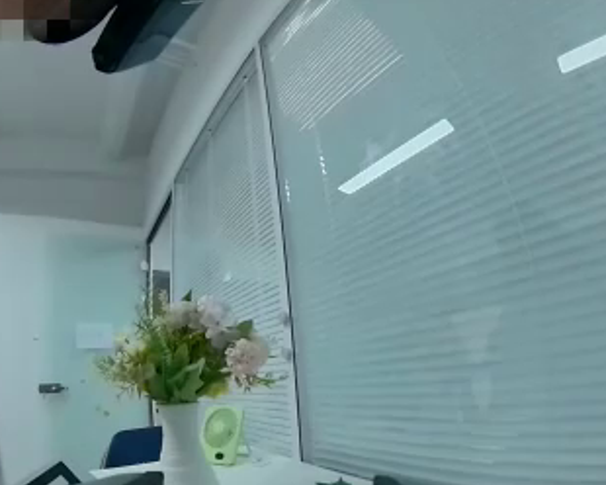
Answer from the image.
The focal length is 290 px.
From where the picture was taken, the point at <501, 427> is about 1 foot away.
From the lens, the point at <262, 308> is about 3 feet away.
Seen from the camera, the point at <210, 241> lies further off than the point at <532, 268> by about 3 feet.
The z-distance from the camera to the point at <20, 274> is 6 feet.
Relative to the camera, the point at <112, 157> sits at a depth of 9 feet.
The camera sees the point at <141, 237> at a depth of 8 feet.
